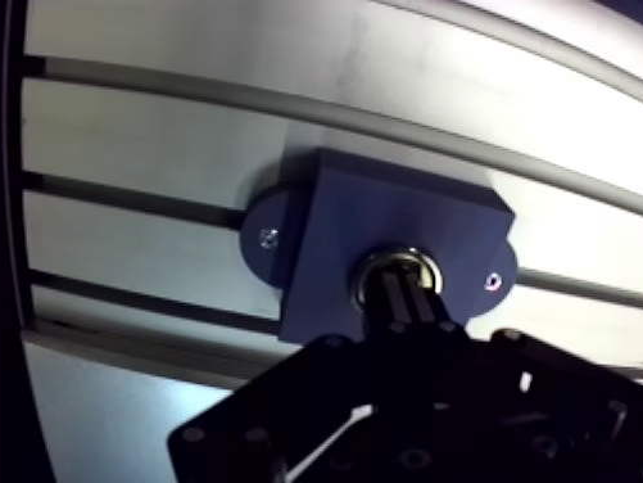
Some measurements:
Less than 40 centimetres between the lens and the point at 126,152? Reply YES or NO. YES
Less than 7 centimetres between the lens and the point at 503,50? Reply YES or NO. NO
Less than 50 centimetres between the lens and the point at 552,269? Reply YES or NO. YES
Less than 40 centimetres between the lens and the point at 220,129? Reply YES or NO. YES
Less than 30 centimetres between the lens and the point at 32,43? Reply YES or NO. YES
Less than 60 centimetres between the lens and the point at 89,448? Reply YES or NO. YES
